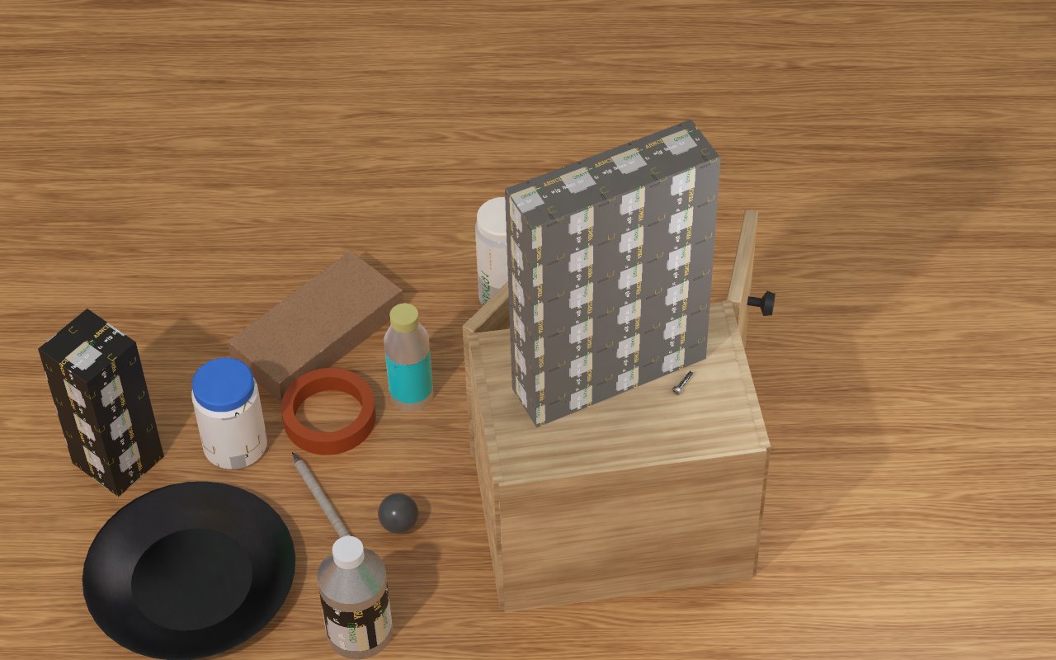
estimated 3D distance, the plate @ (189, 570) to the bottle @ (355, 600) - 24cm
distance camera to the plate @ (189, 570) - 228cm
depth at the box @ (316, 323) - 245cm
